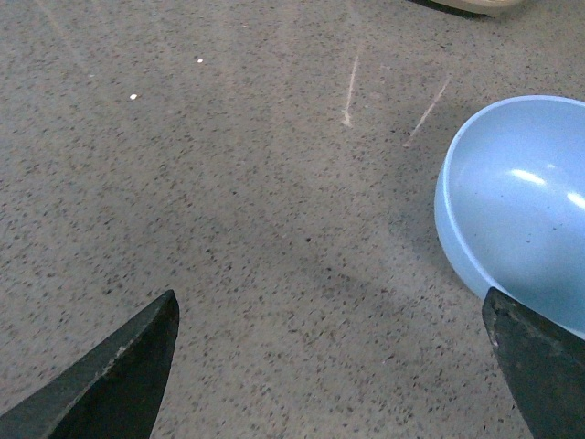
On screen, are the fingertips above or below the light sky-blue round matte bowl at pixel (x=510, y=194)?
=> The fingertips appear below the light sky-blue round matte bowl at pixel (x=510, y=194) in the picture.
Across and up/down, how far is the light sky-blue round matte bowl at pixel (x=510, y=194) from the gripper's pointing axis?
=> Move 13.6 cm right and 3.3 cm down.
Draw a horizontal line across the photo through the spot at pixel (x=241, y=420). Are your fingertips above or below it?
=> In the photo, the fingertips are above the spot at pixel (x=241, y=420).
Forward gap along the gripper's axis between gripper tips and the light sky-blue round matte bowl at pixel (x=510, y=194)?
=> Around 14.1 cm forward.
